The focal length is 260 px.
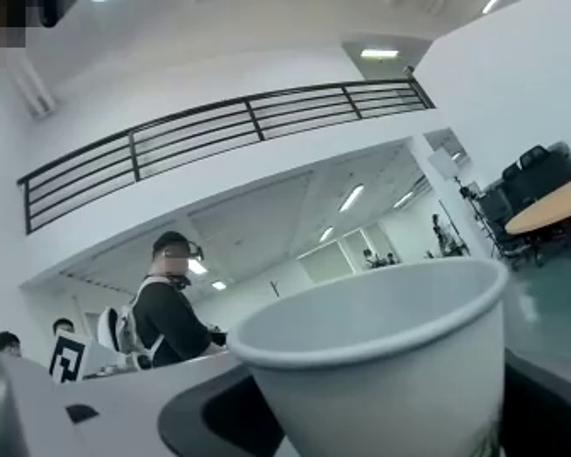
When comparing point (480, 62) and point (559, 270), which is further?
point (480, 62)

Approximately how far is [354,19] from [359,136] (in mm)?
2925

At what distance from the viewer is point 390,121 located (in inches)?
129.12

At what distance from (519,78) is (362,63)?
3.797 m

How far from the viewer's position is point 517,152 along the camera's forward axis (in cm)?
236.9

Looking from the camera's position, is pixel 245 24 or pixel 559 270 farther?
pixel 245 24

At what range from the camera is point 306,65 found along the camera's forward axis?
380.7 centimetres

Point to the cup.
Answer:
(386, 417)

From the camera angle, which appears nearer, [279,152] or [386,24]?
[279,152]

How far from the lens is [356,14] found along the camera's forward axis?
13.372ft

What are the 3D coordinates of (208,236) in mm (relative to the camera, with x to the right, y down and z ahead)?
(-1195, 127, 4198)

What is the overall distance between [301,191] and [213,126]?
1.582m

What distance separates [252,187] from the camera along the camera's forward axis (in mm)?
3044

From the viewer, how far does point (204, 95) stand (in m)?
3.397

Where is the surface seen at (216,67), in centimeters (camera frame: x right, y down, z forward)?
(-112.8, -226.8, 358.0)

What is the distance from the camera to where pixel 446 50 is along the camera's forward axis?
2.893 metres

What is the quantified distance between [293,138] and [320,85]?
3.742 ft

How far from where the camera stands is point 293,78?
3.673 meters
